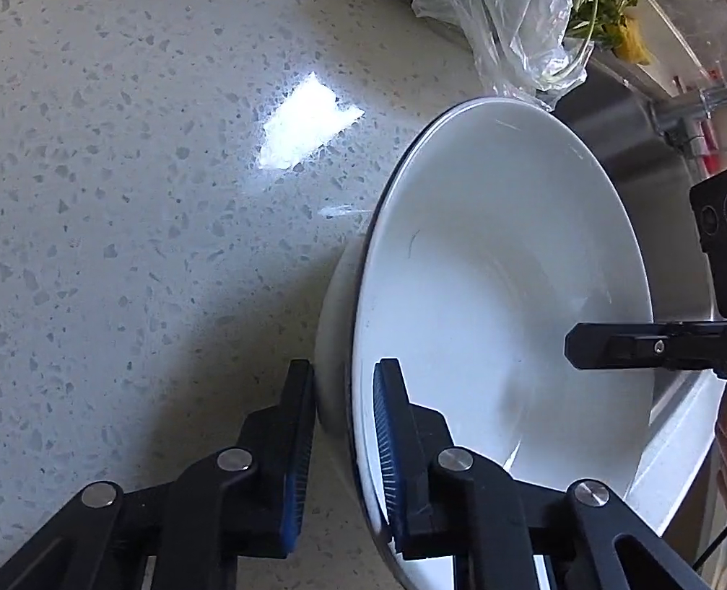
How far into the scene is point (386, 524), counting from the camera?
8.1cm
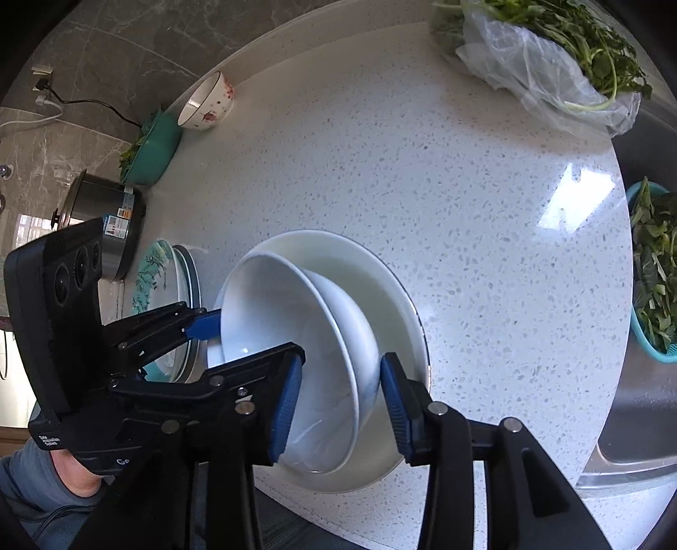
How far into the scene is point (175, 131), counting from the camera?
41.6cm
